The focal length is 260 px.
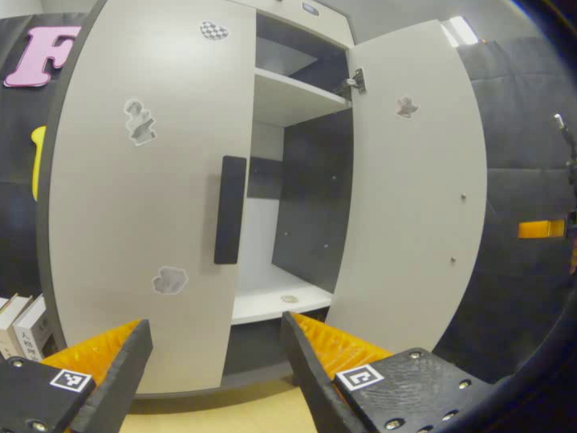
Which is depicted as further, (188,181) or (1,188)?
(1,188)

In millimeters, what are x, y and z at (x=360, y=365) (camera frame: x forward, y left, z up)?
(100, -40, -79)

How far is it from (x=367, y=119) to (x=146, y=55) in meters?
0.389

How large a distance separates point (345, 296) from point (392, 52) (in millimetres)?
521

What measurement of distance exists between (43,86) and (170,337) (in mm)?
978

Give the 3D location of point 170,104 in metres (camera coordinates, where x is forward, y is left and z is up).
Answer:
(0.275, 0.145, 0.165)

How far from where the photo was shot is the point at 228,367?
422 millimetres

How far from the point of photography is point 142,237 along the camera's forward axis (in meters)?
0.277

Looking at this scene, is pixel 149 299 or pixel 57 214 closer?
pixel 57 214

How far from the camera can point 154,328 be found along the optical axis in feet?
0.977

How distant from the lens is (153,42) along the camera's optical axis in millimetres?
242

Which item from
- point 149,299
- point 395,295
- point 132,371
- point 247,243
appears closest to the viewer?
point 132,371

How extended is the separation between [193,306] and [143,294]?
0.075 metres

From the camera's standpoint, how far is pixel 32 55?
0.388 metres

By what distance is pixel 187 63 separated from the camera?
0.278 meters

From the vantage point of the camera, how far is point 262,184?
0.719 m

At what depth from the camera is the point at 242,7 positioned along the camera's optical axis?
31.3cm

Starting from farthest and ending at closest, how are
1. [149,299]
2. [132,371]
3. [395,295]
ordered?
[395,295] → [149,299] → [132,371]

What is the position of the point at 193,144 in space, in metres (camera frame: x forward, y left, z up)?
(0.302, 0.120, 0.107)

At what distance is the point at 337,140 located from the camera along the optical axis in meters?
0.528

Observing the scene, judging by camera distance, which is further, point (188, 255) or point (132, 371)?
point (188, 255)

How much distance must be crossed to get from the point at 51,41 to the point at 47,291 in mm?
1082

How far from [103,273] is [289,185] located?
532mm
